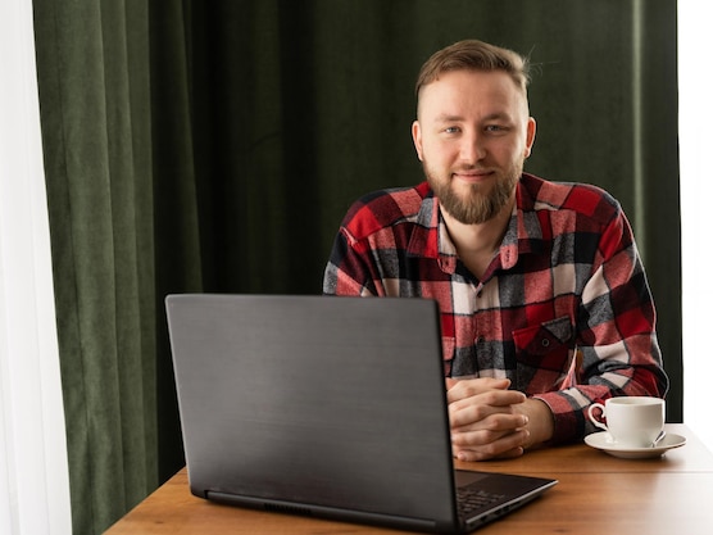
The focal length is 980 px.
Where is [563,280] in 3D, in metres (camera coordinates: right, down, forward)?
(0.39, 0.02, 1.86)

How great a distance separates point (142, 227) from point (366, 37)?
1.06 meters

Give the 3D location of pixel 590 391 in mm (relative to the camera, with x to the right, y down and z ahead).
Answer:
(374, 199, 1567)

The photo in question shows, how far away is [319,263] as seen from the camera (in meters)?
3.26

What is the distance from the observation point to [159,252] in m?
2.87

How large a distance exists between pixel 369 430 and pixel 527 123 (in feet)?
3.59

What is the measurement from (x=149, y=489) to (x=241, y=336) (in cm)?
159

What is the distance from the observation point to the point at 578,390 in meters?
1.56

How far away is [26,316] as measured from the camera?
6.50 feet

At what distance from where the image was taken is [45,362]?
209cm

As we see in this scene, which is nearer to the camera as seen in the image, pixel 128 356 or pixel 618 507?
pixel 618 507

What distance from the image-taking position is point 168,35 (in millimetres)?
2824

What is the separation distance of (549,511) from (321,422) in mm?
284

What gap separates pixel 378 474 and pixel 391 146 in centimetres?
228

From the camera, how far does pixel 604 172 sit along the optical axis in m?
3.17

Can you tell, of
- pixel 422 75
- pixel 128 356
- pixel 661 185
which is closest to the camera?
pixel 422 75

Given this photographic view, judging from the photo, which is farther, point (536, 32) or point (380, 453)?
point (536, 32)

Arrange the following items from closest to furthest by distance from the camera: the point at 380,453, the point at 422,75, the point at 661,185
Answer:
the point at 380,453
the point at 422,75
the point at 661,185

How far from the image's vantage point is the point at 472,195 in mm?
1856

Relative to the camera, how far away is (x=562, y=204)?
6.30ft

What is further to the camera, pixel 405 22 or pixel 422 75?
pixel 405 22

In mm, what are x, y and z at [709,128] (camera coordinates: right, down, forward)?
(1091, -428, 3025)

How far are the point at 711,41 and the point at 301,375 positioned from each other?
239 centimetres
